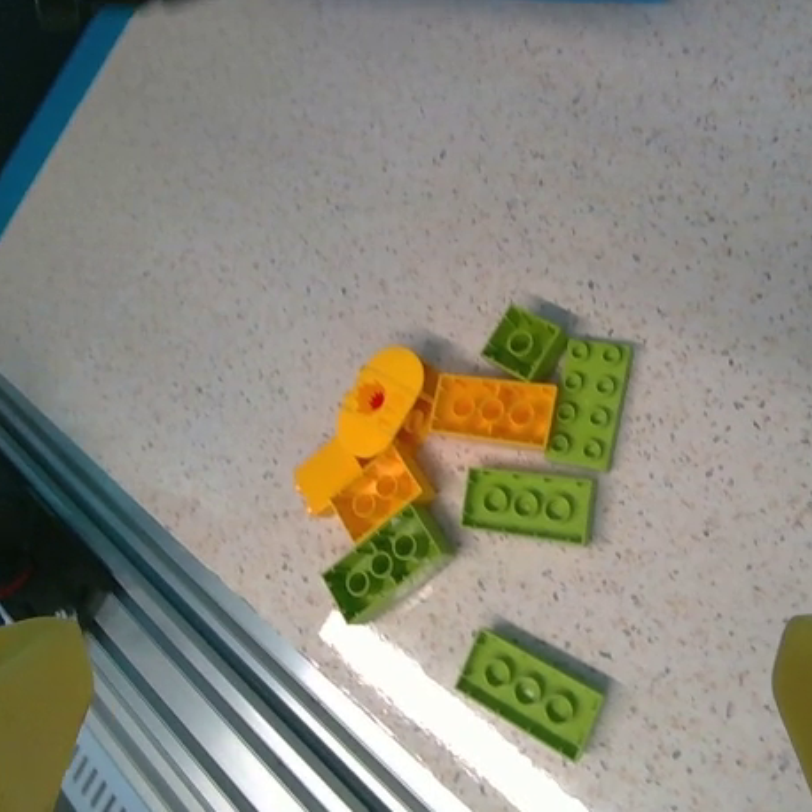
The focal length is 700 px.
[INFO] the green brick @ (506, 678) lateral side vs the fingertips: right
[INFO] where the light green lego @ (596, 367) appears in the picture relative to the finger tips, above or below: above
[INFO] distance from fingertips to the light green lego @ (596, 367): 27.2 cm
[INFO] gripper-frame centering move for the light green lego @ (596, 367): right 8.6 cm, down 6.9 cm
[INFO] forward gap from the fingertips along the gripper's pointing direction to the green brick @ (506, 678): 16.4 cm
